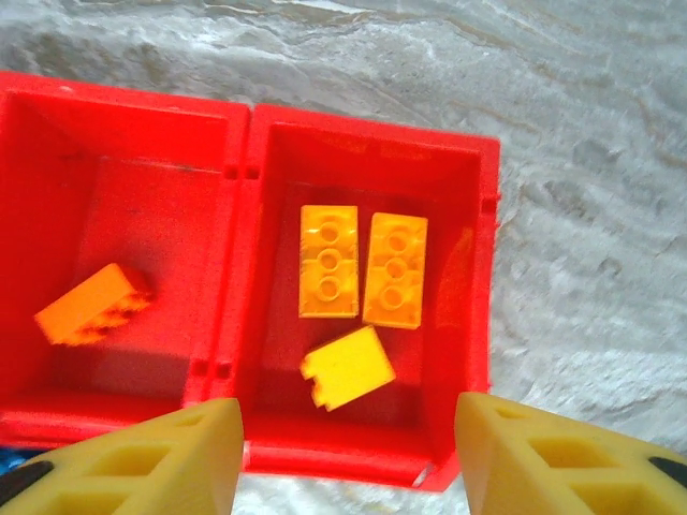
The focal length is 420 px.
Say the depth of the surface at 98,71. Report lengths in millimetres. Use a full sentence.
In this image, the depth of the surface at 98,71 is roughly 277 millimetres.
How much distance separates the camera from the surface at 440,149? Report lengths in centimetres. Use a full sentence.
The surface at 440,149 has a depth from the camera of 19.9 centimetres.
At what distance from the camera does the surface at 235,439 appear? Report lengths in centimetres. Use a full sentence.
The estimated depth of the surface at 235,439 from the camera is 8.9 centimetres.
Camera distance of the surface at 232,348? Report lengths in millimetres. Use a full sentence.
The surface at 232,348 appears at a camera distance of 178 millimetres.
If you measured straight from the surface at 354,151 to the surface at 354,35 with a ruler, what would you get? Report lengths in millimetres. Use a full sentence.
The actual distance between the surface at 354,151 and the surface at 354,35 is close to 126 millimetres.
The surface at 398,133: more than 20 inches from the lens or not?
nope
